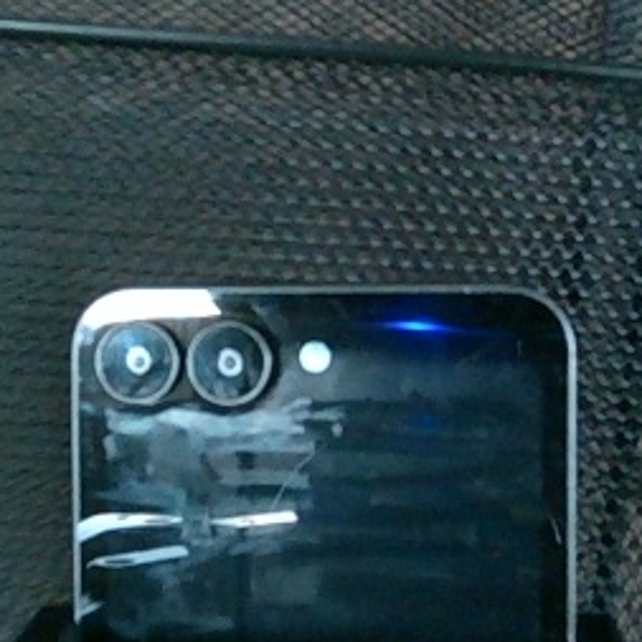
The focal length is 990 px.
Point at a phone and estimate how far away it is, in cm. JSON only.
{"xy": [323, 478], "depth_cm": 13.6}
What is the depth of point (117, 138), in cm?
27.0
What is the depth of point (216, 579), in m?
0.14
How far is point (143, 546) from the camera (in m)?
0.14
